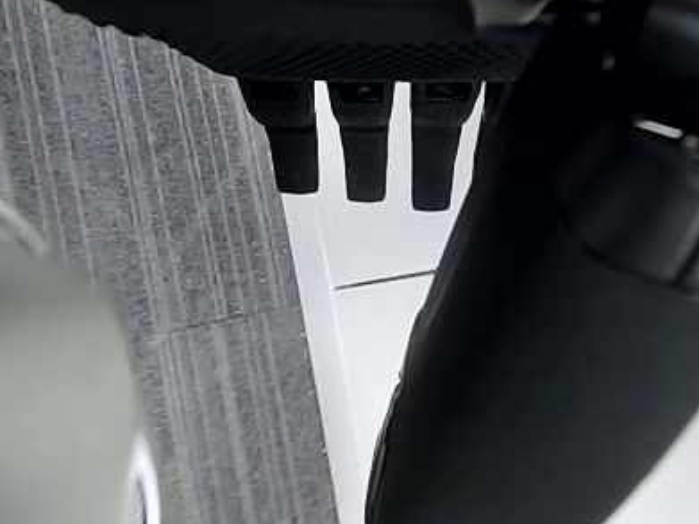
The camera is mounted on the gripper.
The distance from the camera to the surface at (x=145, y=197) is 24 in.
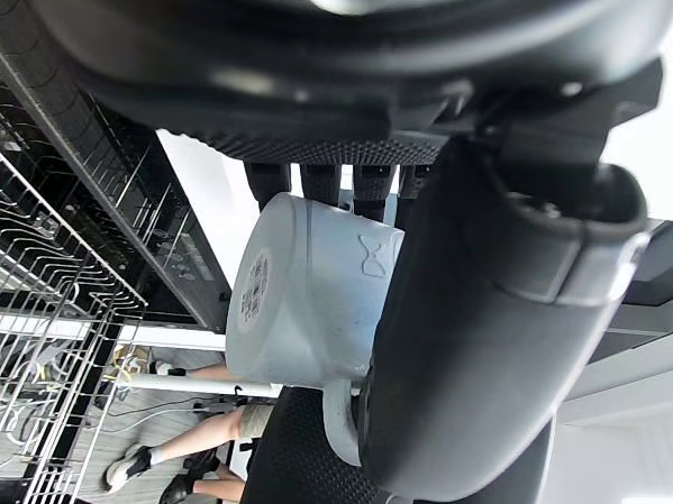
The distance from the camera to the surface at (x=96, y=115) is 10 in.
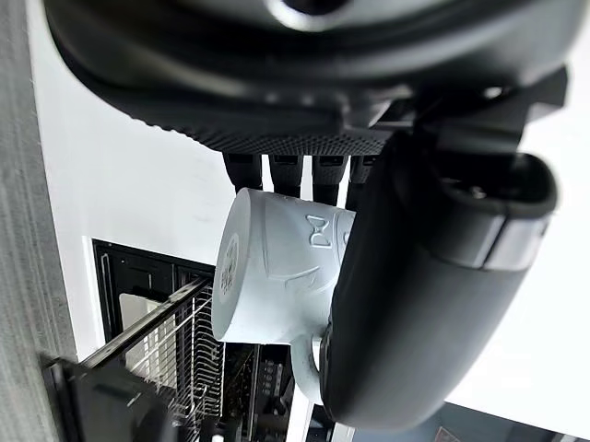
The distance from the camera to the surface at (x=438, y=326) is 2 in.
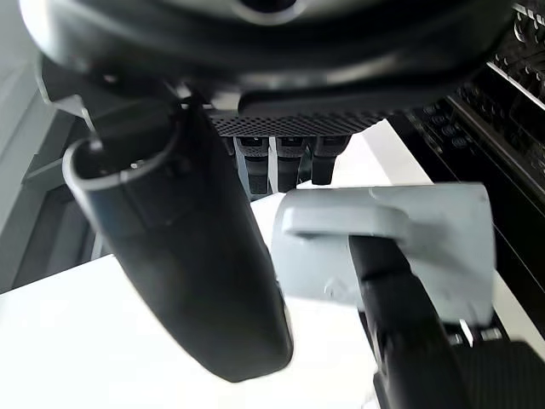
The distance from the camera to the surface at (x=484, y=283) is 5 in.
